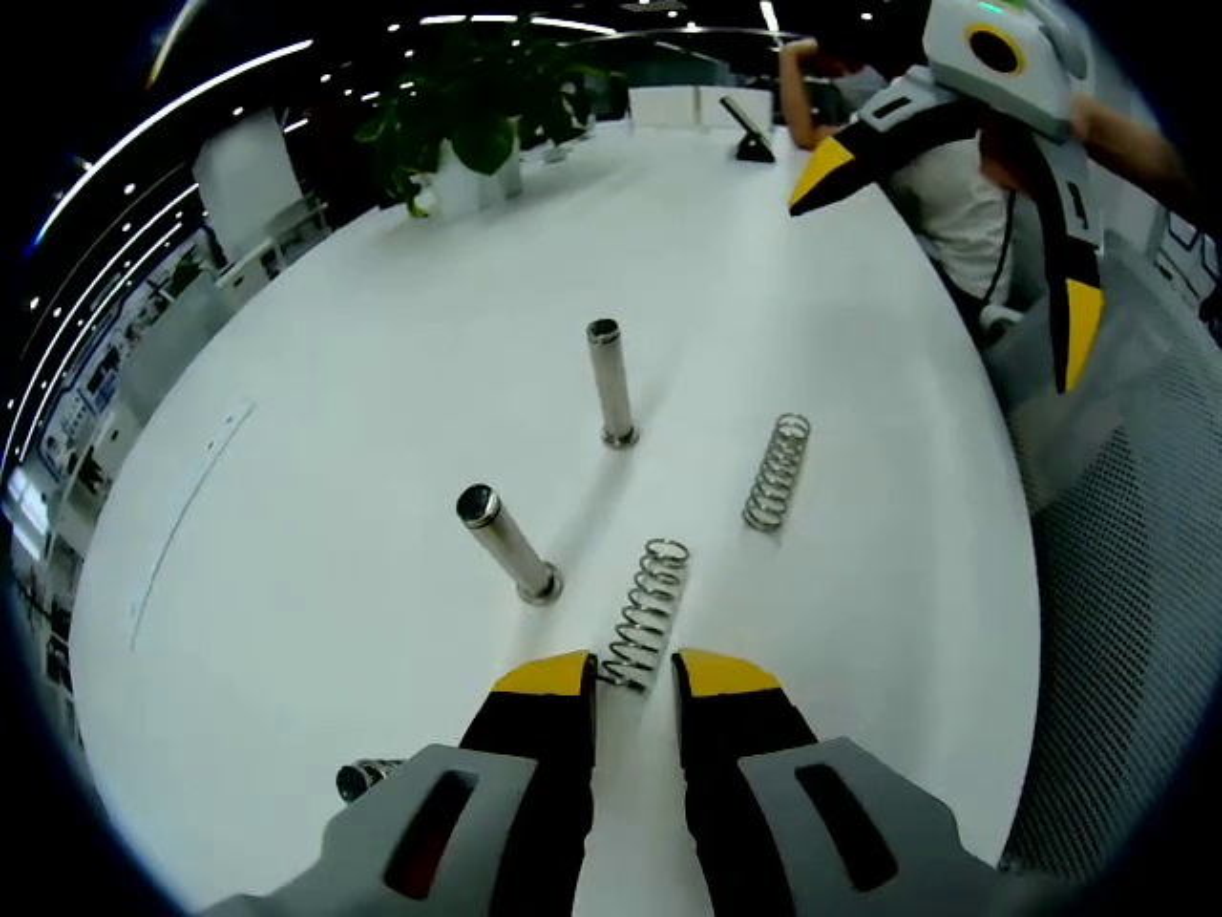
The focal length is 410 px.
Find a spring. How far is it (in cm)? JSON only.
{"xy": [648, 606], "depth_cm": 13.7}
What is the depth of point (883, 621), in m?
0.120
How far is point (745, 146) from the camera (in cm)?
59.0
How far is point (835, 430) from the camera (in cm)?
17.5
